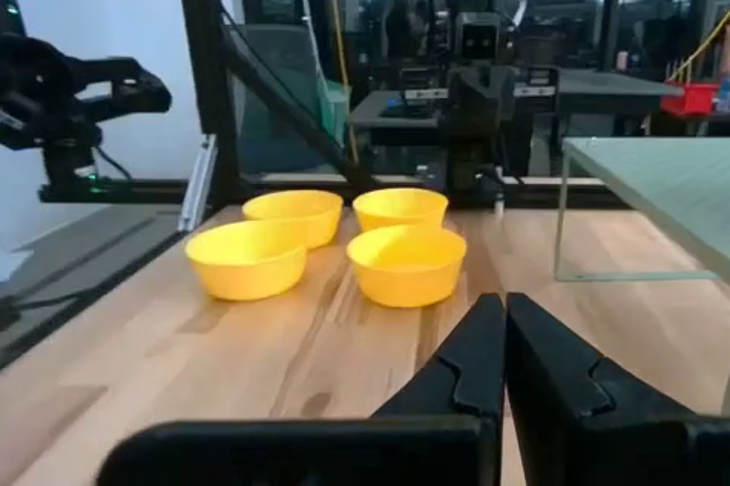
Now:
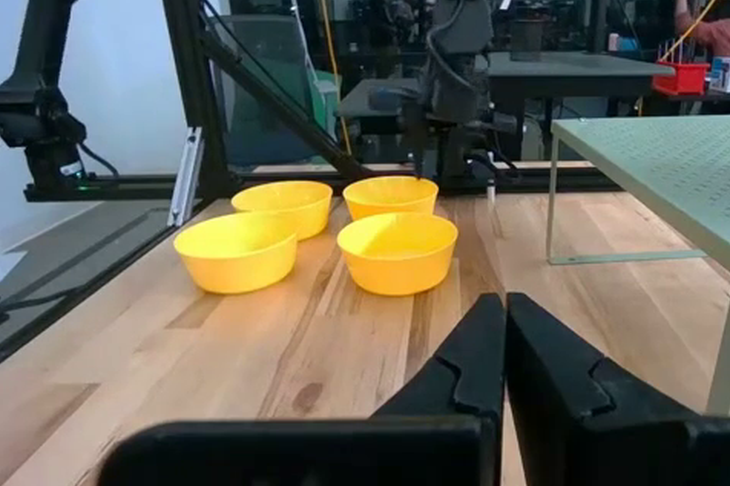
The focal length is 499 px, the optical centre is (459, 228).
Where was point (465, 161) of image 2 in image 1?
[474, 175]
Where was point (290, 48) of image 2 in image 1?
[302, 57]
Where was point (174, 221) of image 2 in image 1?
[184, 226]
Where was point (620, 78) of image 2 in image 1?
[628, 97]
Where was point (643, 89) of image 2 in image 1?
[651, 108]
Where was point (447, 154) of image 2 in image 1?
[456, 167]
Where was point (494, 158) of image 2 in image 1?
[503, 173]
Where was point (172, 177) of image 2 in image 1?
[183, 182]
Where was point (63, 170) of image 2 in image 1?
[78, 173]
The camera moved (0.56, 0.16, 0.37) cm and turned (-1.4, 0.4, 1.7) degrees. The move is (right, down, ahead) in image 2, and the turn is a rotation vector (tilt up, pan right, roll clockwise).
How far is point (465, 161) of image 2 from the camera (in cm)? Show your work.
Match in image 1: (474, 175)
Lens distortion: small
Corrected for the turn = (474, 175) rotated by (1.4, -0.4, -1.7) degrees = (469, 162)
Shift in x = 469 - 465 = 4 px, too small to triangulate
Depth by eye ≈ 75.1 cm
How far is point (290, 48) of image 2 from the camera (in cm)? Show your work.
Match in image 1: (302, 57)
Lens distortion: small
Corrected for the turn = (302, 57) rotated by (1.4, -0.4, -1.7) degrees = (292, 48)
Shift in x = 292 - 290 = 2 px, too small to triangulate
Depth by eye ≈ 251.7 cm
